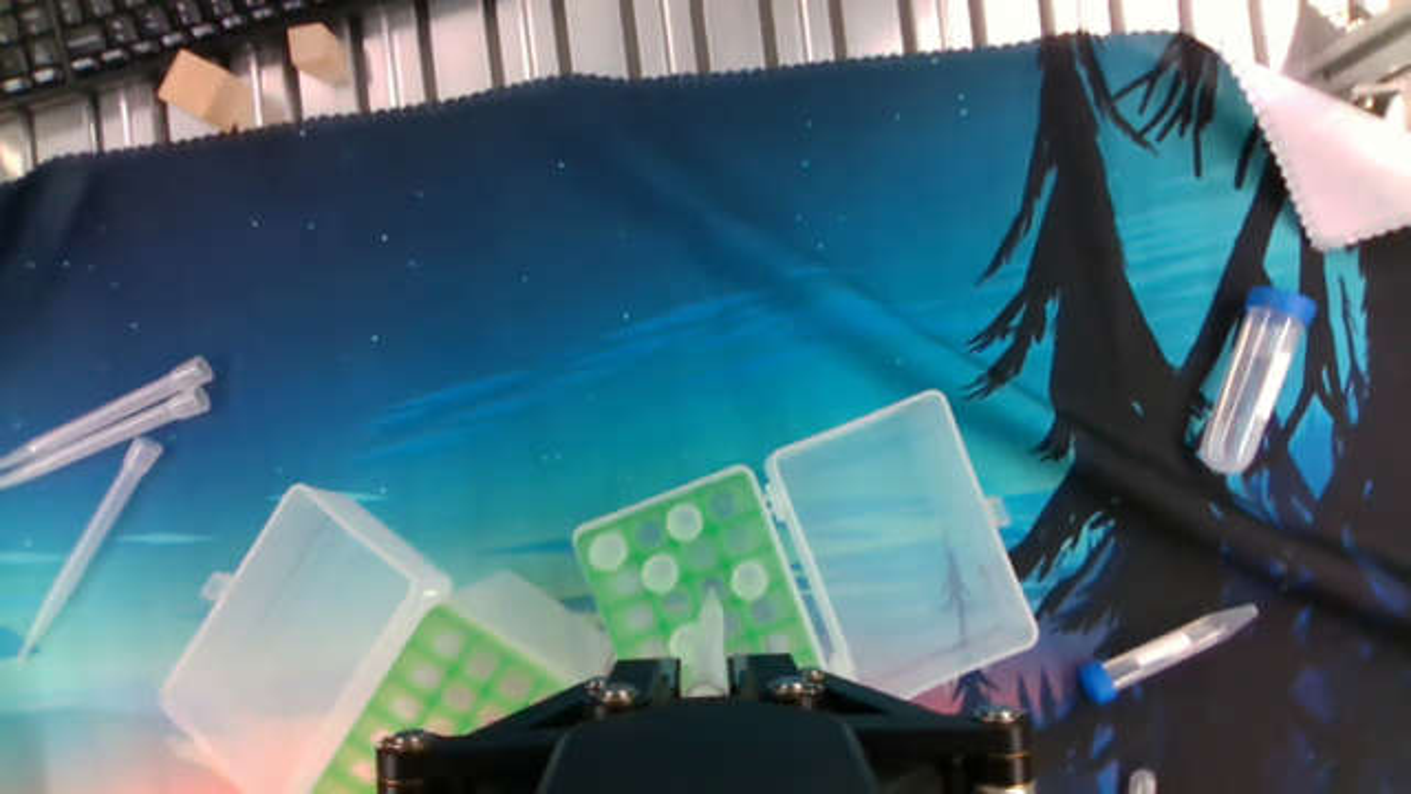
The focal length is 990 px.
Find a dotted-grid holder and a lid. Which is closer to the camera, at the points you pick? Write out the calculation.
Dotted-grid holder: at (688, 543), depth ~ 44.0 cm
Lid: at (874, 486), depth ~ 57.6 cm
Depths: 44.0 < 57.6
Closer to the camera: dotted-grid holder
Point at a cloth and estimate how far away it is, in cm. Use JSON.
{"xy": [536, 294], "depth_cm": 58.2}
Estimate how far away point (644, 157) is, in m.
0.580
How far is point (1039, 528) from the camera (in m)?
0.574
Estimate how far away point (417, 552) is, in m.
0.580
